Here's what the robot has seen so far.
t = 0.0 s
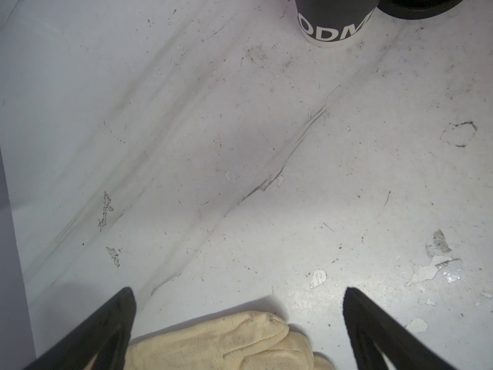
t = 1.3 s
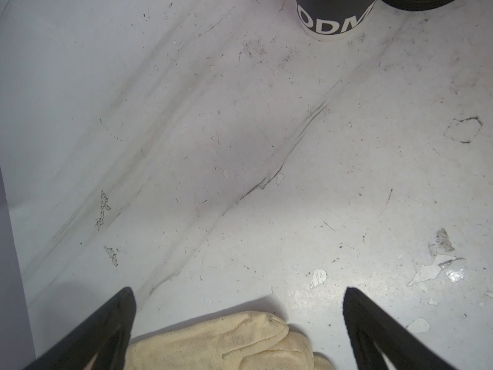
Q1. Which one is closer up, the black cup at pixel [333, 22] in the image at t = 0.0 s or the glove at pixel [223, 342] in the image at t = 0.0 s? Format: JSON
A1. {"estimate": "black cup"}

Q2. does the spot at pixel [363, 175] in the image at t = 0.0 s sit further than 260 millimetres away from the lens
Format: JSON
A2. {"estimate": false}

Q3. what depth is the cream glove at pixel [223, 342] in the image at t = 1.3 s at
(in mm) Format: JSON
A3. {"estimate_mm": 212}

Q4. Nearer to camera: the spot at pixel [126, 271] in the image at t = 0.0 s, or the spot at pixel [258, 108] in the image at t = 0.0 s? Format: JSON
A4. {"estimate": "spot at pixel [258, 108] in the image at t = 0.0 s"}

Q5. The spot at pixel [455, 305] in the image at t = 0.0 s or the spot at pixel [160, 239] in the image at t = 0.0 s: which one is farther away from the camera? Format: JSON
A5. {"estimate": "spot at pixel [160, 239] in the image at t = 0.0 s"}

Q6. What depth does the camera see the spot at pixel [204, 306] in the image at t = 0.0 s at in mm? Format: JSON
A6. {"estimate_mm": 230}

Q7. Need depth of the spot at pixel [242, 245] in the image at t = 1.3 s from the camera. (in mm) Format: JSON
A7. {"estimate_mm": 216}

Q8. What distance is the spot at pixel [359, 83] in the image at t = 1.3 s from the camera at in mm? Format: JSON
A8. {"estimate_mm": 187}

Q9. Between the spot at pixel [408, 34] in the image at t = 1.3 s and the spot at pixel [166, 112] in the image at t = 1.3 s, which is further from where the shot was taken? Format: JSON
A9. {"estimate": "spot at pixel [166, 112] in the image at t = 1.3 s"}

